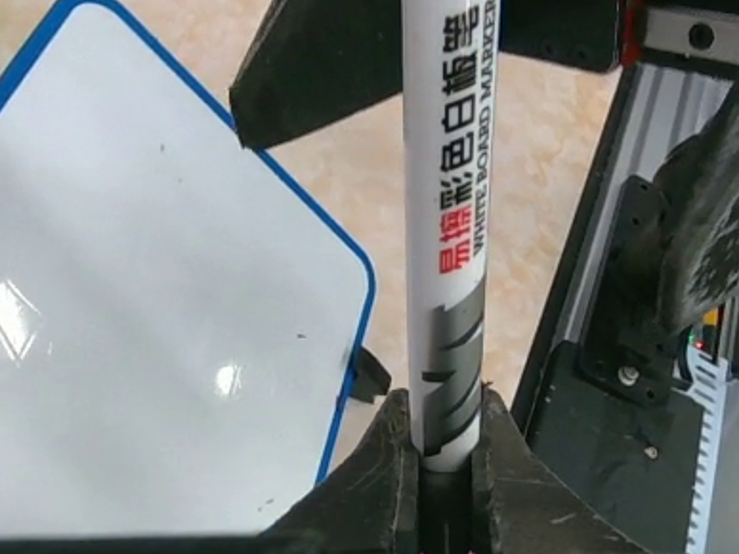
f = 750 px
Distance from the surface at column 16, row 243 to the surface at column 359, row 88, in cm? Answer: ~16.2 centimeters
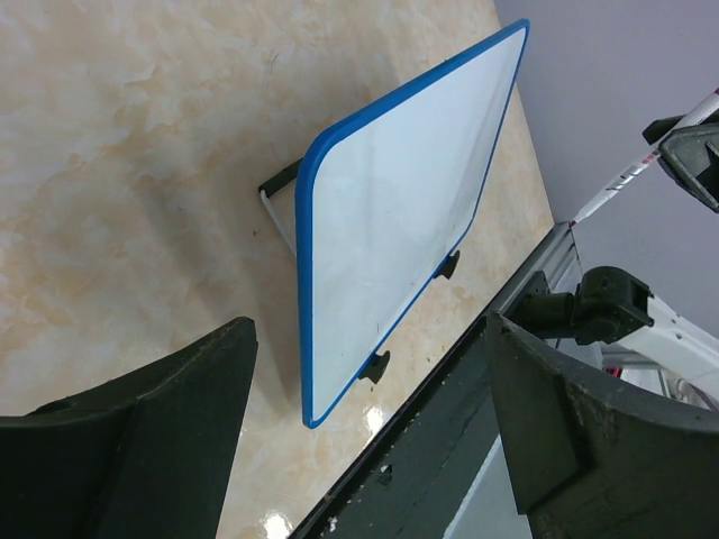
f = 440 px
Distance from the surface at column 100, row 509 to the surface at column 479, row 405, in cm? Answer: ~47.7 centimeters
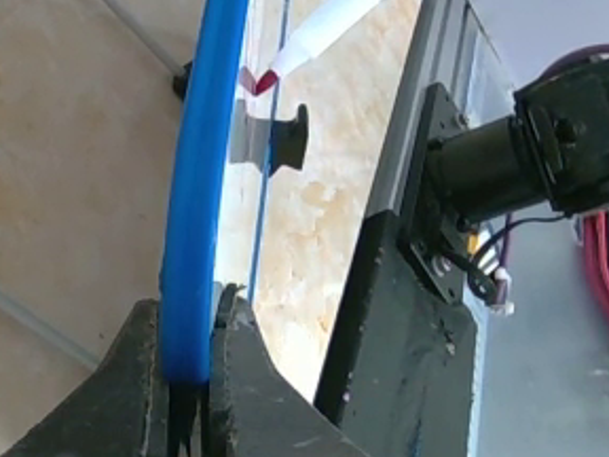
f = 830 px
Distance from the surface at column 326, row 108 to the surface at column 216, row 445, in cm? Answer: ~42.1 centimeters
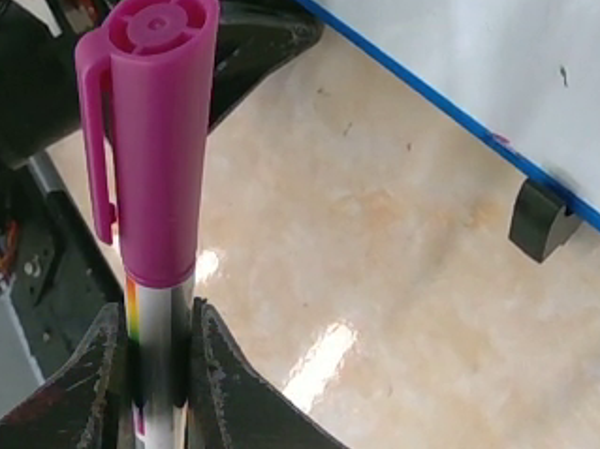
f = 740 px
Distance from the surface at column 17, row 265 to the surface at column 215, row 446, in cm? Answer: ~52.5 centimeters
